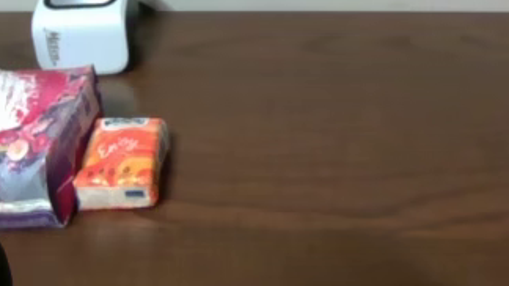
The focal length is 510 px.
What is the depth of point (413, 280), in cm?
28.3
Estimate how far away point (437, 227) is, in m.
0.315
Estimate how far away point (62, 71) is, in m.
0.384
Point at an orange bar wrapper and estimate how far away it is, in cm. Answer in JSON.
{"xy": [128, 146], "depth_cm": 34.4}
